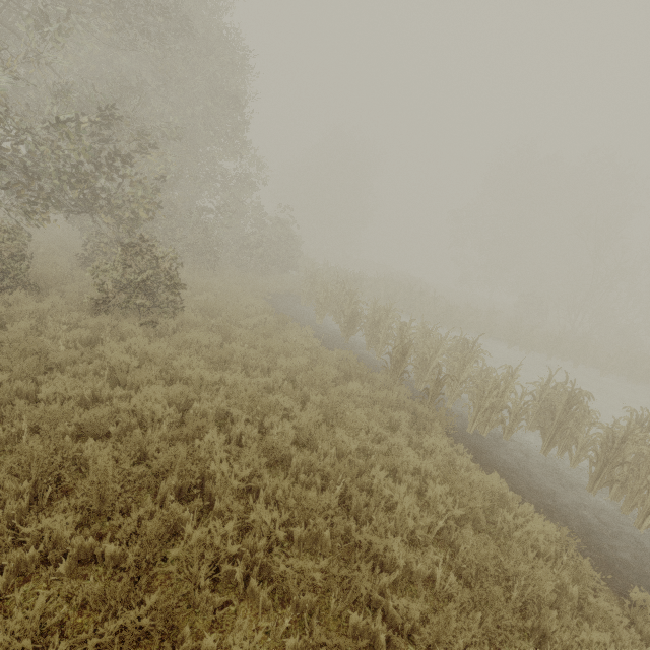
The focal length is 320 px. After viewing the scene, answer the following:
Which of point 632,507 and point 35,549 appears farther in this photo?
point 632,507

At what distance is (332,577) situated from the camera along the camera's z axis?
3.70 metres

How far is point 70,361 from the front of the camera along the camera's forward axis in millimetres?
6348

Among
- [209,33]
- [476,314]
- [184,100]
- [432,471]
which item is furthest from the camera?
[476,314]

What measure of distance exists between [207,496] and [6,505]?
2.03 meters

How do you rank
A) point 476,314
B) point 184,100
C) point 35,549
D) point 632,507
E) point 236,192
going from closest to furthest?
point 35,549 < point 632,507 < point 184,100 < point 236,192 < point 476,314

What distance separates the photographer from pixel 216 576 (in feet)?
11.1

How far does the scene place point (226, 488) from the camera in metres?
4.38

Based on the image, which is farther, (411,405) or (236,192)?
(236,192)

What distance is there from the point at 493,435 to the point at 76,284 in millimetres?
13251

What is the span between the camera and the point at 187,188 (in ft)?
62.1

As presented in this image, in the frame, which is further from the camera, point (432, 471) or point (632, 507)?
point (632, 507)

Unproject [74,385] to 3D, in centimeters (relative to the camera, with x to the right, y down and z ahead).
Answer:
(-421, 102, 546)

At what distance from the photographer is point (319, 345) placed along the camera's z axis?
11375 mm

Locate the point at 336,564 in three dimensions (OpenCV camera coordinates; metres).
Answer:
(0.14, 2.95, 4.01)

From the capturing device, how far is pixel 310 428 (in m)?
5.72

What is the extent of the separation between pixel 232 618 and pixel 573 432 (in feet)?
27.3

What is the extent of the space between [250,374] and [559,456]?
784 cm

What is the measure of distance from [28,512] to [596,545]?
8.22 m

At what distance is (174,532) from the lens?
3.89 m

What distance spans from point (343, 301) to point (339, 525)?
11.5 meters

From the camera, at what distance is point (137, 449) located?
4.84 metres
